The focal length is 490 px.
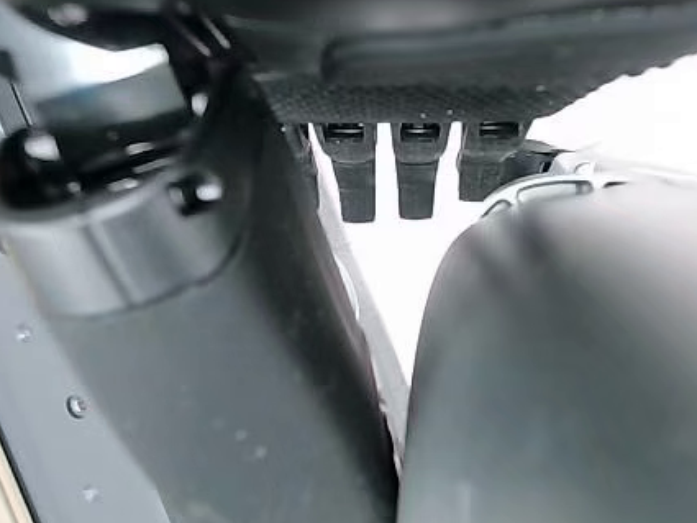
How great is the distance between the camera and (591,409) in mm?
74

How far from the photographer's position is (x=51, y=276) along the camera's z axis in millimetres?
55

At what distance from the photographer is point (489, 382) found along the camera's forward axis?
86 mm

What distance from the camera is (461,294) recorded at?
0.355ft

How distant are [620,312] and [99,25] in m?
0.092

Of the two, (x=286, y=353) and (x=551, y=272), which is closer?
(x=286, y=353)

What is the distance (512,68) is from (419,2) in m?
0.016

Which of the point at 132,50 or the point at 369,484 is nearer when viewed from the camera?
the point at 132,50

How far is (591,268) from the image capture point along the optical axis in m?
0.108

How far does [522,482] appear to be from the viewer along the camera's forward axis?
6.9 cm

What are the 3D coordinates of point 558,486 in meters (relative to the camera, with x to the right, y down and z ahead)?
(0.029, 0.031, 0.067)

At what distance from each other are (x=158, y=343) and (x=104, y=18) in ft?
0.118

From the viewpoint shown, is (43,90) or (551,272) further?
(551,272)

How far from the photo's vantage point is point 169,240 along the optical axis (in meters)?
0.055

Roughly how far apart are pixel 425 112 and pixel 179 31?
3.9cm

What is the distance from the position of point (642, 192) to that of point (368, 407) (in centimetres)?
10.7

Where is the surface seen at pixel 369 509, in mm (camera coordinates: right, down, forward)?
(4, 44, 88)

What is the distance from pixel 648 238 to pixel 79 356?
120mm

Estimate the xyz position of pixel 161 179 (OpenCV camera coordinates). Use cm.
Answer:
(-2.0, -0.9, 5.3)

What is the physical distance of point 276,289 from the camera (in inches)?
2.54

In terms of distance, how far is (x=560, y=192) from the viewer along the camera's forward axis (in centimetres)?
14.7
